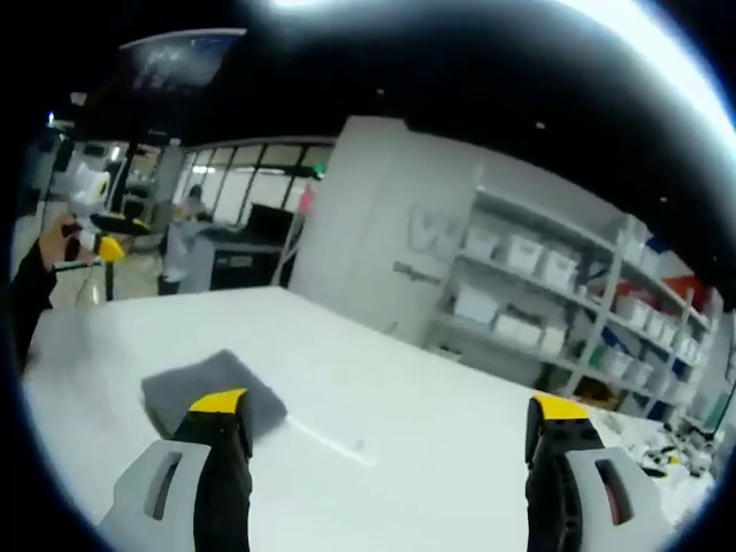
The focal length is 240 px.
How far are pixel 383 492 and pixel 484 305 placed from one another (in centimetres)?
203.0

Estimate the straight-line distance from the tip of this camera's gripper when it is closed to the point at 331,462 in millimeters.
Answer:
279

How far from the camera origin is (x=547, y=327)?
193.1 cm

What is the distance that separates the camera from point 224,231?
7.371 ft

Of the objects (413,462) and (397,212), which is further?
(397,212)

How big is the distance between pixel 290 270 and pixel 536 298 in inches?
112.57

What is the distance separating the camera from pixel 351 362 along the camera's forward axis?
0.638 m

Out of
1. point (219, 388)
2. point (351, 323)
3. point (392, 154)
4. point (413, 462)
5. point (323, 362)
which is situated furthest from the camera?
point (392, 154)

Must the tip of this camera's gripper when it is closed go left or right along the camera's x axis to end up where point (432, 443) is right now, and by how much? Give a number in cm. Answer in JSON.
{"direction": "right", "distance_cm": 8.3}

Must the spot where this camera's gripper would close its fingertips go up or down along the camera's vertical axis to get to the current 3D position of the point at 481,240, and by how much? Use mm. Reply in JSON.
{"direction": "up", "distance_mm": 453}

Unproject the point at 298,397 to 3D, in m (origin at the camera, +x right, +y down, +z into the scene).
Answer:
(-0.168, 0.214, 0.420)

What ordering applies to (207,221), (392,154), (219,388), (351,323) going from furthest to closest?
1. (392,154)
2. (207,221)
3. (351,323)
4. (219,388)

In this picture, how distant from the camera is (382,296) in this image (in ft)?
8.862

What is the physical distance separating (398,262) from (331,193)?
1.129 metres

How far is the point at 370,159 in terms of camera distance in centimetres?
254.7

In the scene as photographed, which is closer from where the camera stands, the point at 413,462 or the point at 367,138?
the point at 413,462

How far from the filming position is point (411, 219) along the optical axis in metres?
2.578

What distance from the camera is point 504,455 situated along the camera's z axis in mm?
385

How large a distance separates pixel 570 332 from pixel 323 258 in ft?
9.763

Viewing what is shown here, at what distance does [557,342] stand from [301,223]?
2.979 metres

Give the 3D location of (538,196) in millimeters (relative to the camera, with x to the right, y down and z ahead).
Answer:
(1696, -1006, 2169)

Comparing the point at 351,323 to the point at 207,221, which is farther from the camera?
the point at 207,221

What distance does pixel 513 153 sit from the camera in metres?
2.128

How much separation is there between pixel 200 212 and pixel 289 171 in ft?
5.811

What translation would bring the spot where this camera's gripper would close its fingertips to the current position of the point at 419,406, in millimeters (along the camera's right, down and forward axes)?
(70, 226, 397)

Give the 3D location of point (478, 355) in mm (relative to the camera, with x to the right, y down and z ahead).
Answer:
(1009, 735, 2411)

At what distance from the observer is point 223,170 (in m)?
3.888
